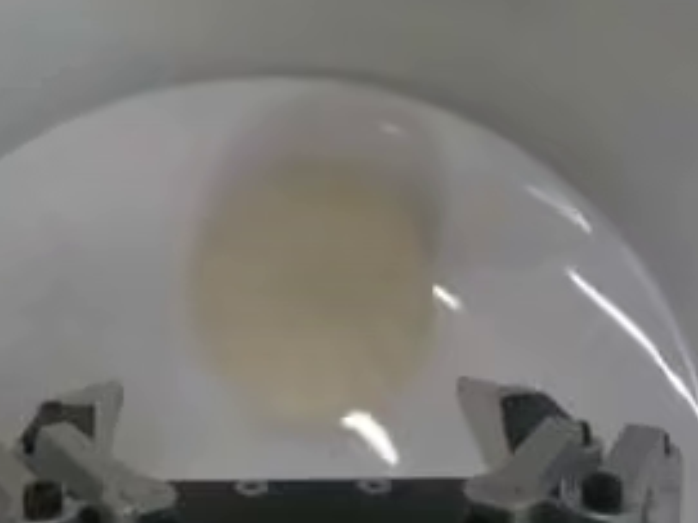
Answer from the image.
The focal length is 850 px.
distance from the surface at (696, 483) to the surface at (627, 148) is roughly 12.2 cm
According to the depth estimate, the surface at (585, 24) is 31.7 cm from the camera.
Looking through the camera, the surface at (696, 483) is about 32.0 cm away.
